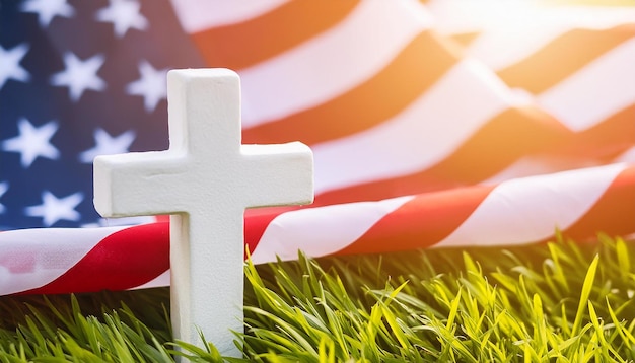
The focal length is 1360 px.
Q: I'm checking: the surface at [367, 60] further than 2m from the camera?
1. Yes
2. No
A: 2. No
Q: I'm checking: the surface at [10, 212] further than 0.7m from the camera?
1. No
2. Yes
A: 2. Yes
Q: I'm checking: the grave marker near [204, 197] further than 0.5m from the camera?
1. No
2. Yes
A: 2. Yes
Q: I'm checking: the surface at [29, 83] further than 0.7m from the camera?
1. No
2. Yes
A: 2. Yes
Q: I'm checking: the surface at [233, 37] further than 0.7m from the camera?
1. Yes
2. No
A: 1. Yes
